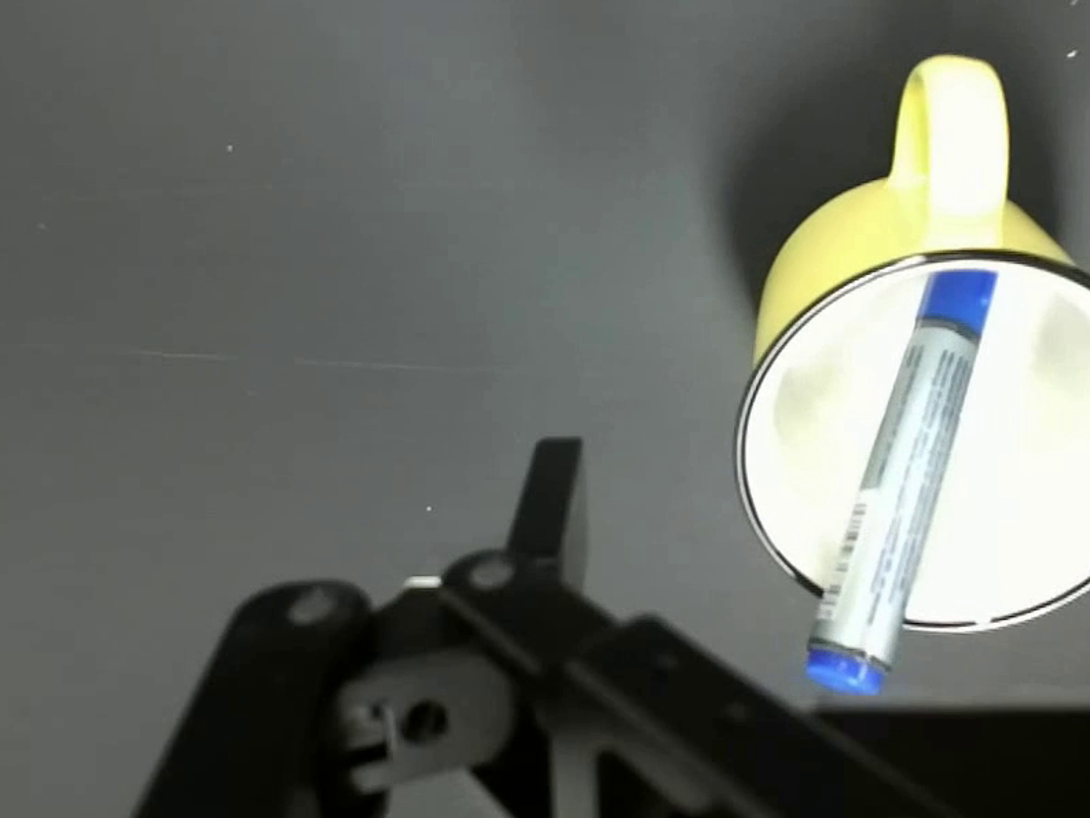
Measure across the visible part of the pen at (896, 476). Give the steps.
Physical size ≈ 1.6 cm
Edges: (867, 468), (940, 490)
Apparent size = sqrt((940 - 867)^2 + (490 - 468)^2) = 76 px
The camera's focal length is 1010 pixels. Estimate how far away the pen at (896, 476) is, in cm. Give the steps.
Depth = focal length * physical size / apparent size = 1010 * 1.6 / 76 = 21.3 cm
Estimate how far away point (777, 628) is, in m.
0.36
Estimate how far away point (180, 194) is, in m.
0.31
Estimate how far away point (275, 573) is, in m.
0.37
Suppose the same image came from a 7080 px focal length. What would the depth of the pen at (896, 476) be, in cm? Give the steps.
Depth = focal length * physical size / apparent size = 7080 * 1.6 / 76 = 149.1 cm
